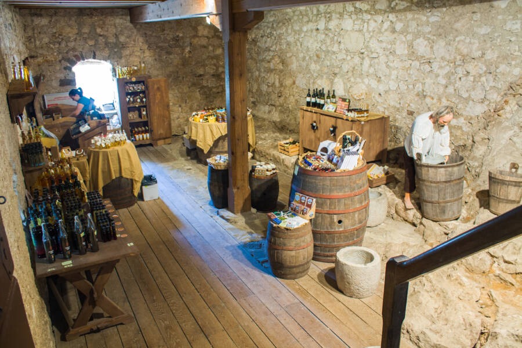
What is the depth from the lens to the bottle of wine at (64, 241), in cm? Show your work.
Edge pixels: (59, 219), (68, 259)
True span across the view ≈ 34.4 cm
Span in the image = √((68 - 59)² + (259 - 219)²) = 41 px
Focal length ≈ 430 px
Distance = focal length · true span / span in the image = 430 · 34.4 / 41 = 360.8 cm
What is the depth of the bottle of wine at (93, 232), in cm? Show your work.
Edge pixels: (89, 213), (95, 252)
True span across the view ≈ 34.2 cm
Span in the image = √((95 - 89)² + (252 - 213)²) = 39 px
Distance = focal length · true span / span in the image = 430 · 34.2 / 39 = 377.1 cm
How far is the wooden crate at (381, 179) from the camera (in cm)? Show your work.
Edge pixels: (368, 183), (394, 177)
True span across the view ≈ 38.6 cm
Span in the image = √((394 - 368)² + (183 - 177)²) = 27 px
Distance = focal length · true span / span in the image = 430 · 38.6 / 27 = 614.7 cm
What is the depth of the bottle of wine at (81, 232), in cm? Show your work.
Edge pixels: (76, 215), (83, 254)
True span across the view ≈ 34.1 cm
Span in the image = √((83 - 76)² + (254 - 215)²) = 40 px
Distance = focal length · true span / span in the image = 430 · 34.1 / 40 = 366.6 cm
